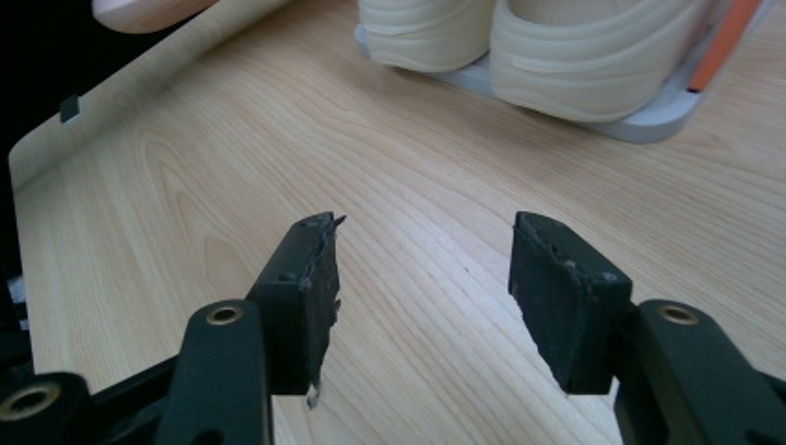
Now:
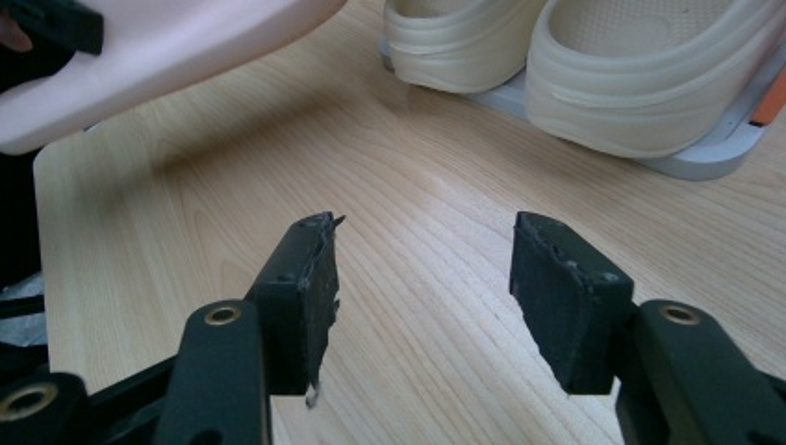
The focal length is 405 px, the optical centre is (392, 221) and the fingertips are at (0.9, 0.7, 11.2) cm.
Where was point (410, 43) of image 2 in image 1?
[383, 24]
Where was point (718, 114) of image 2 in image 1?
[659, 81]
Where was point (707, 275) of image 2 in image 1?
[653, 223]
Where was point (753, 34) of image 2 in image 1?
[685, 5]
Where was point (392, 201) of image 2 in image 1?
[369, 174]
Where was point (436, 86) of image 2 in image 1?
[408, 65]
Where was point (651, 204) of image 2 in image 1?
[604, 165]
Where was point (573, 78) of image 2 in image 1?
[529, 47]
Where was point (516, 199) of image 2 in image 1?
[484, 167]
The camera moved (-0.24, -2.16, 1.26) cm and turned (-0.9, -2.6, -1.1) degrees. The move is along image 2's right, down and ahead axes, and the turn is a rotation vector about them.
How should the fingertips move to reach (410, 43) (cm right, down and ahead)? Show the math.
Match in image 1: (383, 24)
Lens distortion: small
Without the rotation = (383, 24) rotated by (0.9, 2.6, 1.1) degrees = (405, 16)
Parallax in y = 16 - 43 = -27 px
Pixels from centre = 16 - 221 = -205 px
Depth = (focal length * move down - pixels from centre * move ahead) / parallax = (405 * (-2.16) - (-205) * 1.26) / (-27) = (-874.8 - (-258.3)) / (-27) = -616.5 / (-27) = 22.8 cm
Right of the camera = (x - centre x) * depth / focal length = (410 - 392) * 22.8 / 405 = 1.0 cm
Down from the camera = (y - centre y) * depth / focal length = (43 - 221) * 22.8 / 405 = -10.0 cm
From the fingertips = (right, down, depth) - fingertips = (1.0, -10.0, 22.8) - (0.9, 0.7, 11.2) = (0.1, -10.7, 11.6) cm
Between the fingers? no
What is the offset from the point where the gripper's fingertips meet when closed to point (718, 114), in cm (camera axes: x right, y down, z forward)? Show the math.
Match in image 1: (659, 81)
Lens distortion: small
Without the rotation = (659, 81) rotated by (0.9, 2.6, 1.1) degrees = (691, 75)
Parallax in y = 75 - 114 = -39 px
Pixels from centre = 75 - 221 = -146 px
Depth = (focal length * move down - pixels from centre * move ahead) / parallax = (405 * (-2.16) - (-146) * 1.26) / (-39) = (-874.8 - (-183.96)) / (-39) = -690.84 / (-39) = 17.7 cm
Right of the camera ~ 14.4 cm
Down from the camera ~ -4.8 cm
From the fingertips = (right, down, depth) - fingertips = (14.4, -4.8, 17.7) - (0.9, 0.7, 11.2) = (13.5, -5.5, 6.5) cm
Between the fingers? no
